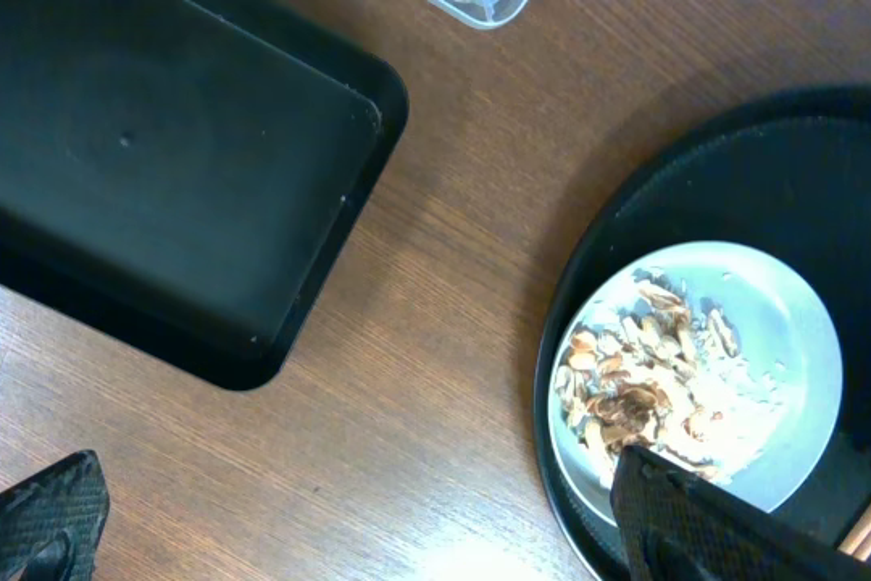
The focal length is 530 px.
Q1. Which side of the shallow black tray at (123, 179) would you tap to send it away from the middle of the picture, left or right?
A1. right

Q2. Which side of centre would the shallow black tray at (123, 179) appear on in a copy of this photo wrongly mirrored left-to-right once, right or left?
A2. right

